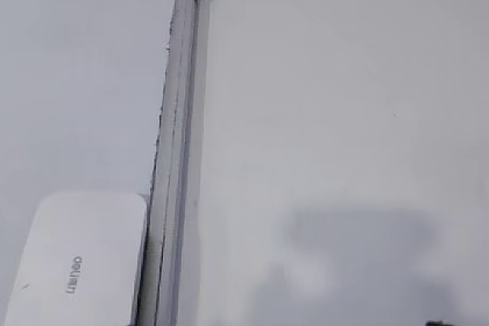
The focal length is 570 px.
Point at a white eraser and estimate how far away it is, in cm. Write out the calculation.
Location: (77, 281)
Endpoints: (14, 284), (134, 312)
Size in the image = √((134 − 14)² + (312 − 284)²) = 123 px
Physical size ≈ 6.4 cm
Distance = focal length × physical size ÷ size in the image = 570 × 6.4 ÷ 123 = 29.7 cm
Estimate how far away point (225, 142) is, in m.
0.426
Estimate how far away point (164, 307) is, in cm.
32.7
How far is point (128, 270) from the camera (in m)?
0.306
